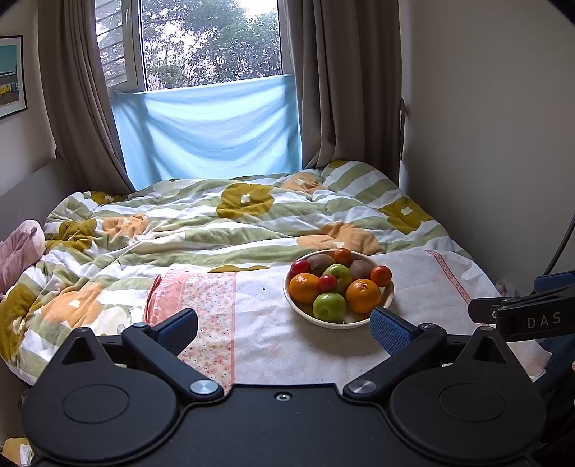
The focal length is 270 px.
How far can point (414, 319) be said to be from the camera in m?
0.430

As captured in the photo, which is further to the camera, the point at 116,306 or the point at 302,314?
the point at 116,306

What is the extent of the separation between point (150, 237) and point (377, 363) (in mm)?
981

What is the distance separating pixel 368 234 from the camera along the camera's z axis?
93.1cm

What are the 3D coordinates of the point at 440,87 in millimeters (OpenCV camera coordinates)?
(760, -784, 950)

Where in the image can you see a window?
[208,43]

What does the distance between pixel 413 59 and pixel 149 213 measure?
5.277 feet

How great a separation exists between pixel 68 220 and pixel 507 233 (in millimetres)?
1975

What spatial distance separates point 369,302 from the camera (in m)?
0.423

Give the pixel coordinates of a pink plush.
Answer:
(20, 248)

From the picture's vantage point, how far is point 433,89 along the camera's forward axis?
3.297ft

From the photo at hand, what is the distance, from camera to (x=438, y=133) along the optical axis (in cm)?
107.5

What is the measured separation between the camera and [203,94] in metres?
1.370

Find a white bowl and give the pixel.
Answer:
(387, 303)

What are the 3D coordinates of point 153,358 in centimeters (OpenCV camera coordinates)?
(-4.1, 3.4, 7.2)

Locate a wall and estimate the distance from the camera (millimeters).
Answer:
(485, 144), 786 millimeters

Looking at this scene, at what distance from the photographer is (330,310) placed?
411mm

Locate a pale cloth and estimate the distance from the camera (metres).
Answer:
(288,345), 0.413 metres

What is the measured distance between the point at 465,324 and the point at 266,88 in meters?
1.554

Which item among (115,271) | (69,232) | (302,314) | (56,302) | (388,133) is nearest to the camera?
(302,314)

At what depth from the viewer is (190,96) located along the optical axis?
53.61 inches

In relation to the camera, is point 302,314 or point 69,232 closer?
point 302,314
